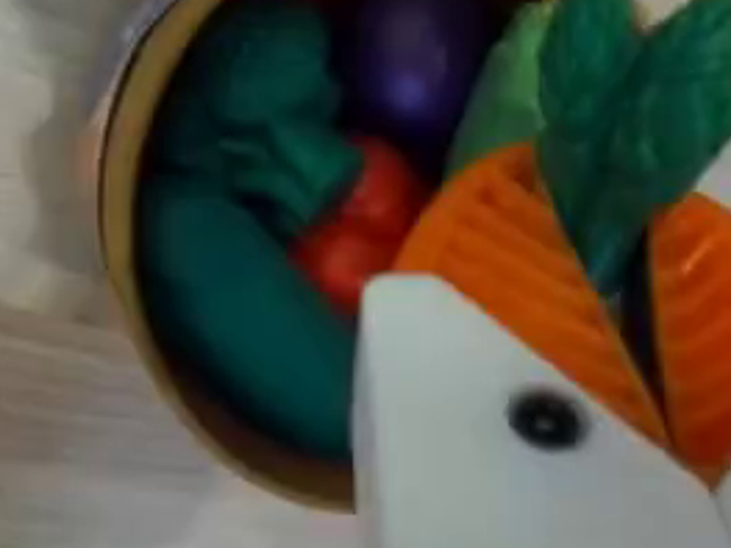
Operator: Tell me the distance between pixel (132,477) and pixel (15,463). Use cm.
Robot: It comes to 3.5 centimetres.
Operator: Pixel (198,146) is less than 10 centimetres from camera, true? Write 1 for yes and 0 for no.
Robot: 0
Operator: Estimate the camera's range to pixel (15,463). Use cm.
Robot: 29.3 centimetres, roughly.
